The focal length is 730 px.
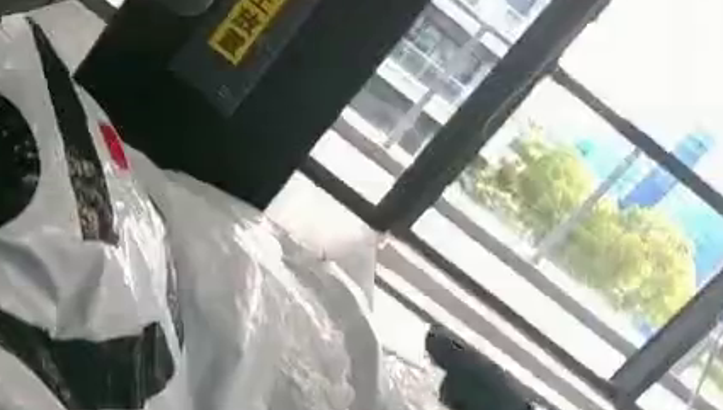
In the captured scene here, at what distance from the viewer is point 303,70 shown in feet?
1.462

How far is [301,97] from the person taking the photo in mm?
450

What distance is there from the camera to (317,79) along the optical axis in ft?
1.466

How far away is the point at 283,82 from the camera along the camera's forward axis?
0.448 metres

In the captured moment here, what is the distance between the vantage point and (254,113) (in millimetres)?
454
